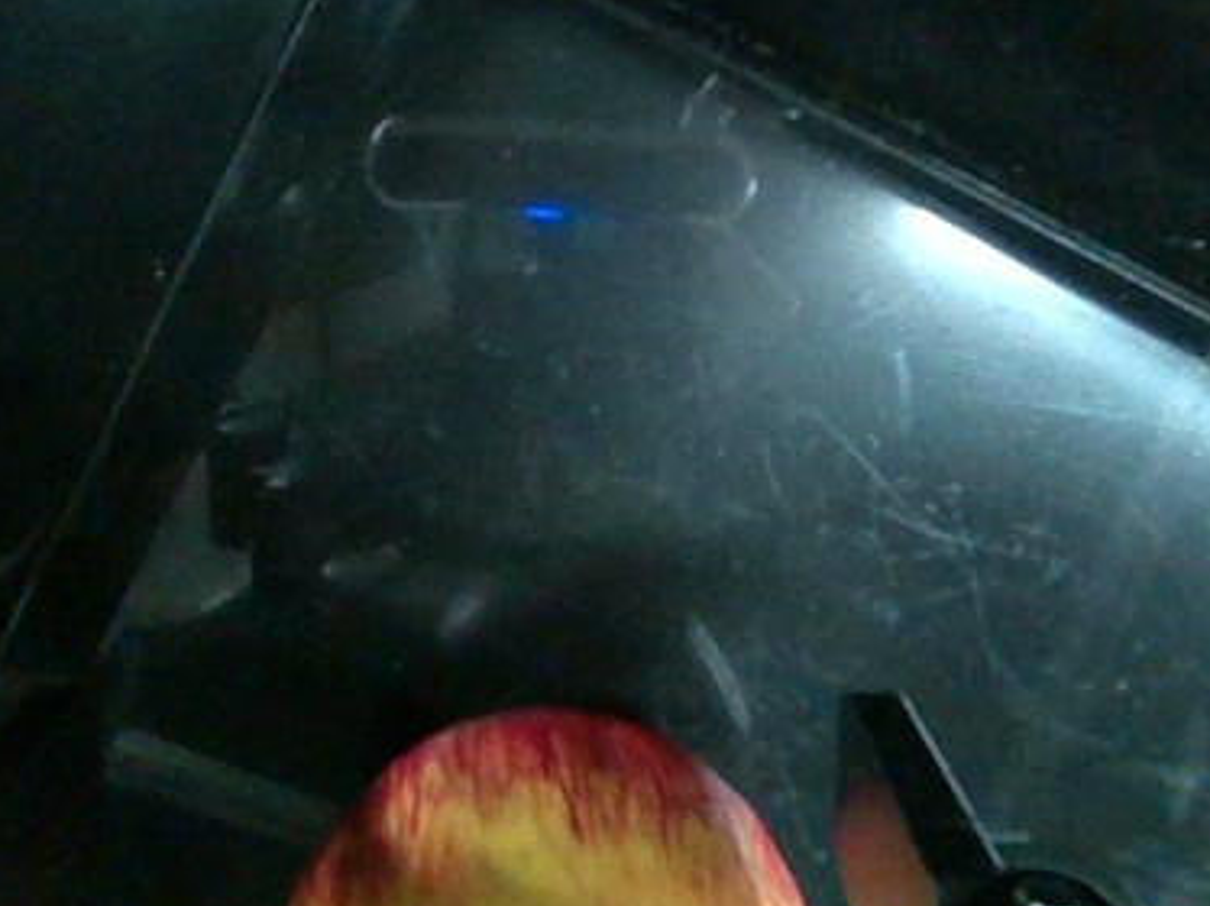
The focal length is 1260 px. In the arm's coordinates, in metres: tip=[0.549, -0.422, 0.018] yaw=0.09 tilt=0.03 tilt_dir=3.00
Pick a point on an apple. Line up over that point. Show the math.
Apple: at (548, 881)
Spot straight below the gripper: (468, 763)
Offset right in the image ~ 0.011 m
Offset up in the image ~ 0.005 m (measured in the arm's xy plane; from this camera angle, the point appears below the landing spot)
Image right, in the arm's axes = (cos(yaw), sin(yaw)) = (cos(0.09), sin(0.09)) = (0.996, 0.090)
Image up, in the arm's axes = (-sin(yaw), cos(yaw)) = (-0.090, 0.996)
Move = offset right * image right + offset up * image up = 0.011 * (0.996, 0.090) + 0.005 * (-0.090, 0.996) = (0.011, 0.006) m
New position = tip + move = (0.549, -0.422) + (0.011, 0.006) = (0.560, -0.416) m
Distance to move = sqrt(0.011**2 + 0.006**2) = 0.013 m
Lined up before the move (within 0.02 m)? 0.013 < 0.02, so yes
